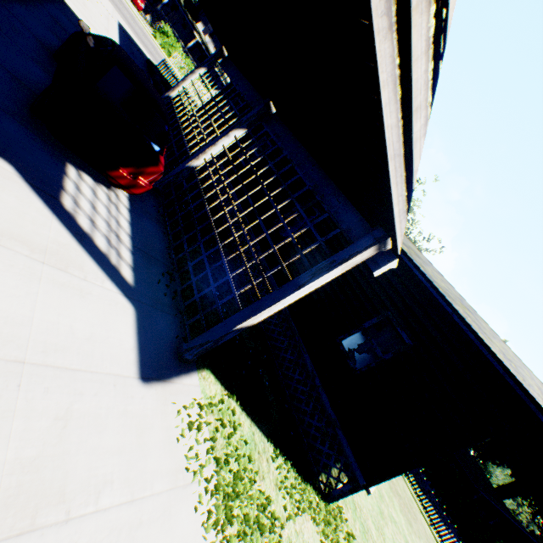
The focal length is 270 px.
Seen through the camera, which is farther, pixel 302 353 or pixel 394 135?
pixel 302 353

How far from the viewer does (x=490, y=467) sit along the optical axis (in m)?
66.4

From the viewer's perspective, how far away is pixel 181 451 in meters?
3.47

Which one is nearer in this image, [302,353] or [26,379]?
[26,379]

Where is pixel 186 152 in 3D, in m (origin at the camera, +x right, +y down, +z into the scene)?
(-4.03, -5.64, 12.84)

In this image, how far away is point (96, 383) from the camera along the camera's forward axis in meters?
2.96

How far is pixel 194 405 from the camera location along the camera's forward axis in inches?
160

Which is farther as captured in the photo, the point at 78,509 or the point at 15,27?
the point at 15,27

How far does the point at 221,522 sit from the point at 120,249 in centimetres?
417

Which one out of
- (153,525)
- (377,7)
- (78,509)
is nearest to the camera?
(377,7)

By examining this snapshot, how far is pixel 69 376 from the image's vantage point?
109 inches

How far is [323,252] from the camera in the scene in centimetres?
877

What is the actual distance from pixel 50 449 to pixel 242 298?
636 cm

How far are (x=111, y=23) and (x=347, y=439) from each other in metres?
20.8

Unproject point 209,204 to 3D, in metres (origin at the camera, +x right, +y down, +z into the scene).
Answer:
(-2.61, -2.83, 11.38)

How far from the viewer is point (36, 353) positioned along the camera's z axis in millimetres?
2605

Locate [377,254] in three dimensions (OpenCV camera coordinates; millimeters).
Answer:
(1605, -251, 4125)

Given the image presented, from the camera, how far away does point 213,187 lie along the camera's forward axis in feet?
45.4

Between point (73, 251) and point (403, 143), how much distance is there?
414 centimetres

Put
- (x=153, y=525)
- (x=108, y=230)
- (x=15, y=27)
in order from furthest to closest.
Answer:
(x=15, y=27) → (x=108, y=230) → (x=153, y=525)

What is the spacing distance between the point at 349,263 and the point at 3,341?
3877 millimetres

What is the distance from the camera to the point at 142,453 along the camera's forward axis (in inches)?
118

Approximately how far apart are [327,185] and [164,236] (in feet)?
12.4
